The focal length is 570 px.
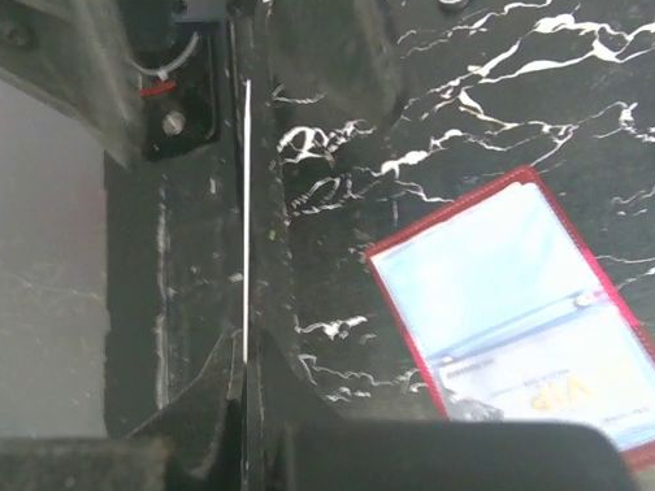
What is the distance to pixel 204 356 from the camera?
0.37 meters

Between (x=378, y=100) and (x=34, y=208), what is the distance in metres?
0.43

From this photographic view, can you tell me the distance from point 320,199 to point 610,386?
0.638ft

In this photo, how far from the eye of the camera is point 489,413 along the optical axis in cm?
29.2

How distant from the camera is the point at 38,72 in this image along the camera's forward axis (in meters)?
0.15

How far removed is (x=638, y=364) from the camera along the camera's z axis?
0.28 metres

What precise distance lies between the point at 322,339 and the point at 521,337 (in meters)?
0.11

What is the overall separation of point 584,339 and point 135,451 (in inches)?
11.43

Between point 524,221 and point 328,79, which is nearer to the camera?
point 328,79

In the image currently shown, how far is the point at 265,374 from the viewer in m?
0.10

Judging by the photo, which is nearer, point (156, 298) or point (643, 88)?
point (643, 88)

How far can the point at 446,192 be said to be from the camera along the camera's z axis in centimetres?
34.7

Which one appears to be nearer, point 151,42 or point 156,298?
point 151,42

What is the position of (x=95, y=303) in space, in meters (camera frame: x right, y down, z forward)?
(-0.181, 0.045, 0.419)

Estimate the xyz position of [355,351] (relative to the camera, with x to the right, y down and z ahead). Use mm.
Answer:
(15, 63, 335)

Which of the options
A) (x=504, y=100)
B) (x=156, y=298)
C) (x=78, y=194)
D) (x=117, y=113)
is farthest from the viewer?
(x=78, y=194)

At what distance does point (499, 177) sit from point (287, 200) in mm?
134

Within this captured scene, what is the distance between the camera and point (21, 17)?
150 millimetres

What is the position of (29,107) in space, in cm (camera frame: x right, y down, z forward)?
(-29.7, -13.8, 53.2)

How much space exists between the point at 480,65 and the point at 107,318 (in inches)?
12.27

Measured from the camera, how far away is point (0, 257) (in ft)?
1.57

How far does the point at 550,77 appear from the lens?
347 millimetres

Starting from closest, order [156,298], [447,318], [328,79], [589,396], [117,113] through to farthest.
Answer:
[117,113]
[328,79]
[589,396]
[447,318]
[156,298]
